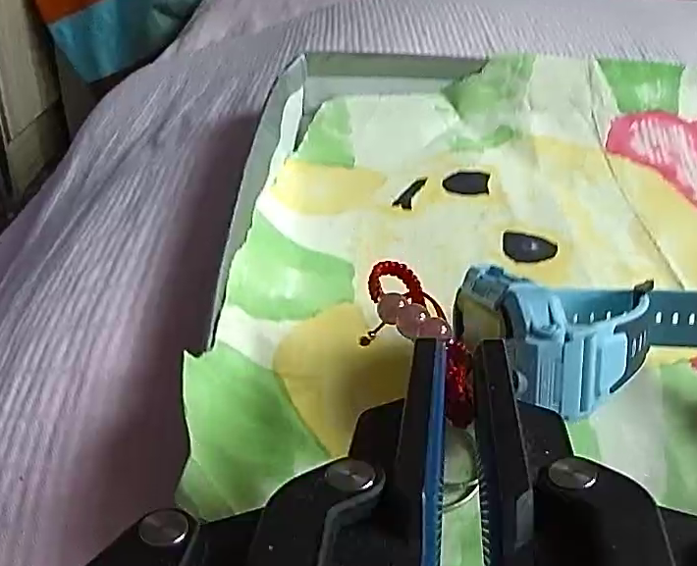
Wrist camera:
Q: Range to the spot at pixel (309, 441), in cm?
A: 16.1 cm
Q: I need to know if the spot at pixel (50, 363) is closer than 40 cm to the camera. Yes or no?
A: yes
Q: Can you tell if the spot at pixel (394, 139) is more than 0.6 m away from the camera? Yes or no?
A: no
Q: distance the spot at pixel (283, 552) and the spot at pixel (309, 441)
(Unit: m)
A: 0.094 m
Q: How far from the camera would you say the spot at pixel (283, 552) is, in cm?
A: 6.7 cm
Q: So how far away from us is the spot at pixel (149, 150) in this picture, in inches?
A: 11.6 in
